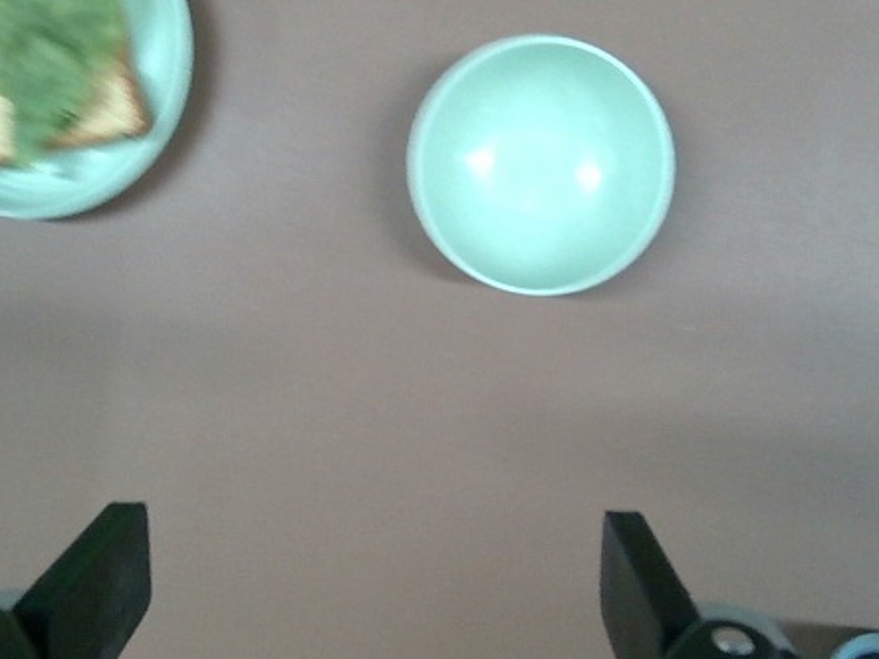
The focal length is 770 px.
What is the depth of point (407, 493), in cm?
47.1
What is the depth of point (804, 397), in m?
0.454
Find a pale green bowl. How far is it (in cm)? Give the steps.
Position in the image: (540, 163)
Endpoints: (407, 165), (675, 165)
Apparent size = 675 - 407 = 268 px
True size ≈ 13.8 cm
Distance from the camera = focal length × true size / apparent size = 770 × 13.8 / 268 = 39.6 cm
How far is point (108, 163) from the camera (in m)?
0.463
